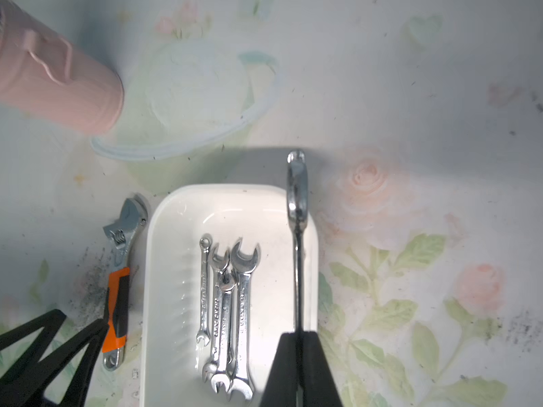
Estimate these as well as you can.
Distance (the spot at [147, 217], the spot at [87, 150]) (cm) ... 14
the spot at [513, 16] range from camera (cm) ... 22
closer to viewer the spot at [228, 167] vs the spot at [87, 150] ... spot at [228, 167]
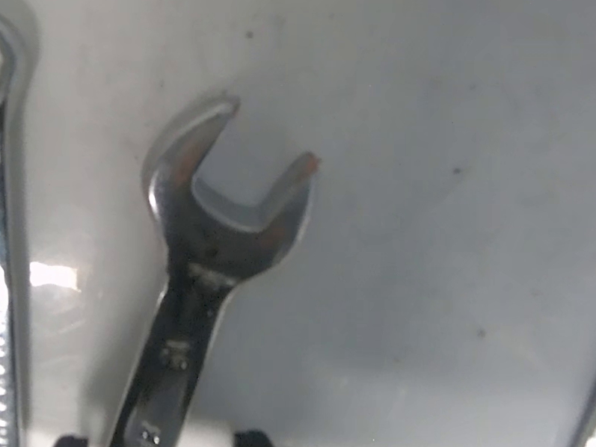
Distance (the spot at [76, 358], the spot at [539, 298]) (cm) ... 8
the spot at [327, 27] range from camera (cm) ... 8
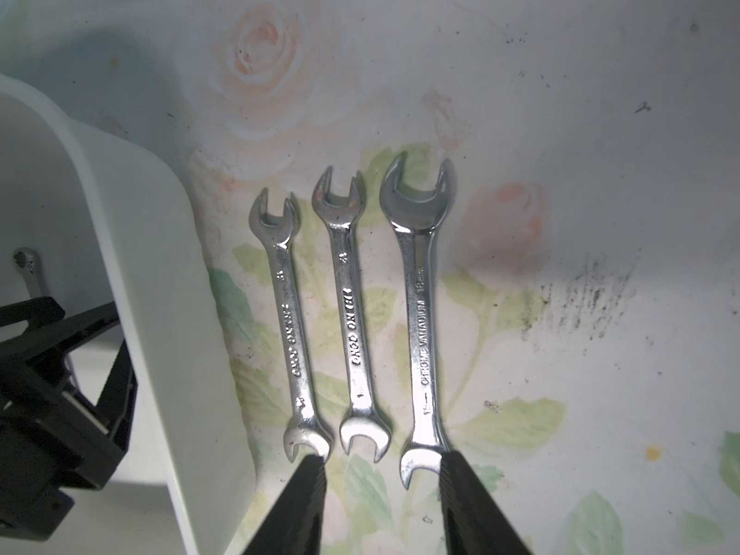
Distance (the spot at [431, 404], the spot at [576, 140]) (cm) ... 14
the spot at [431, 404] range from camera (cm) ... 17
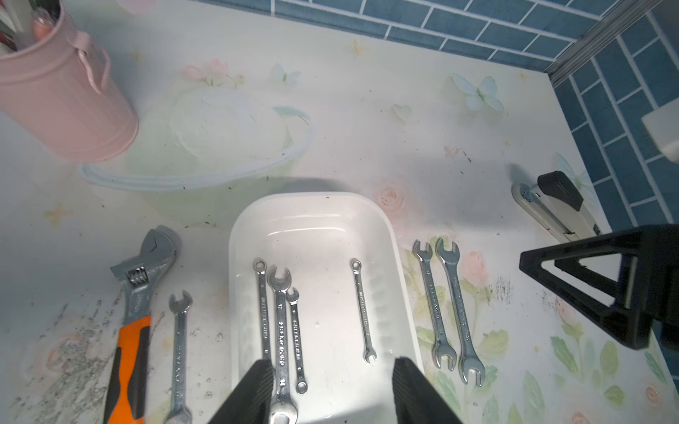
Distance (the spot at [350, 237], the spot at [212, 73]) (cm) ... 29
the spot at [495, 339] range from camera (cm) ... 32
